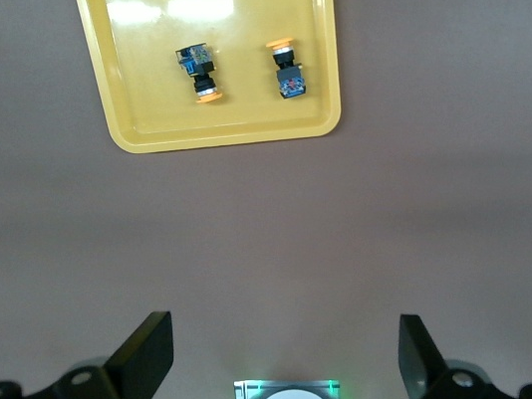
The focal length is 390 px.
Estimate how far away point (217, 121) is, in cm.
57.5
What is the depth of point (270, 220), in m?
0.619
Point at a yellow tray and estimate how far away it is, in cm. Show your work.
Location: (254, 2)
Opposite edges: (90, 54), (336, 30)
Size in the image = √((336 − 90)² + (54 − 30)²) = 247 px
True size ≈ 33.5 cm
Distance = focal length × true size / size in the image = 390 × 33.5 / 247 = 52.9 cm
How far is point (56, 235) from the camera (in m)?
0.624
